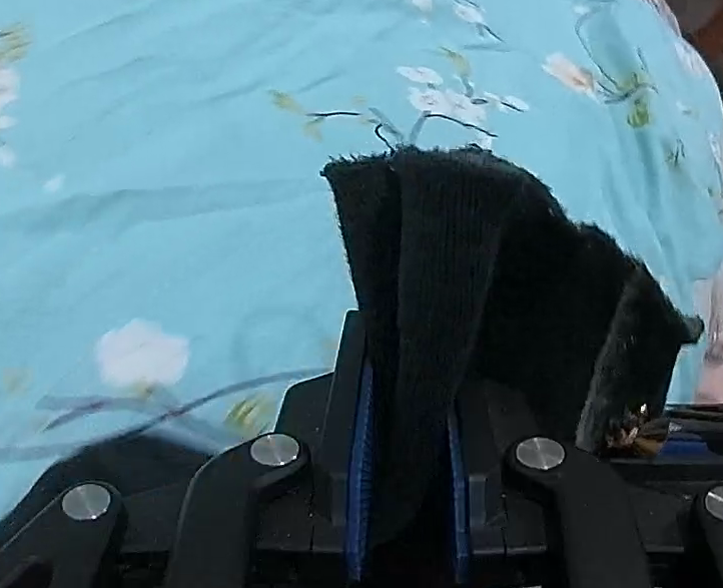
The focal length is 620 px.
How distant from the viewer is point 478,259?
9.1 centimetres

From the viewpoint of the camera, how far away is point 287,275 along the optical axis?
0.253 meters

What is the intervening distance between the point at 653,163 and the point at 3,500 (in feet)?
1.385

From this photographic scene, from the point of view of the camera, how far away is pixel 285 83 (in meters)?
0.295

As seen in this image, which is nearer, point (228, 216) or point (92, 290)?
point (92, 290)

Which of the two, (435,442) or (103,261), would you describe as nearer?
(435,442)

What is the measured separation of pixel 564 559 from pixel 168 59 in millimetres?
270

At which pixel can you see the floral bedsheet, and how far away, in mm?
(20, 62), 230 mm

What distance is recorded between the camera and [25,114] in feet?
0.736

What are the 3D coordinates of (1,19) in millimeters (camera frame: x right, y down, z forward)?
(-170, -116, 230)

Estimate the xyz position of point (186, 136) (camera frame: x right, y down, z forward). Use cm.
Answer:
(-7.7, -6.6, 25.7)

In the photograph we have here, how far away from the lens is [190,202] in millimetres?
246

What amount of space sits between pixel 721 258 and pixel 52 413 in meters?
0.424

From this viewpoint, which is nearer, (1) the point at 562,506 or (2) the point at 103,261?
(1) the point at 562,506

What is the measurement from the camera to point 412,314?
0.314 ft

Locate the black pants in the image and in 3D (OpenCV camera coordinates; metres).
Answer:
(471, 262), at (0.016, -0.004, 0.091)

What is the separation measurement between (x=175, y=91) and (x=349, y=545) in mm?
239

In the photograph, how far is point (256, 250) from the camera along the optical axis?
0.827ft

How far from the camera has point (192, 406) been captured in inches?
8.51
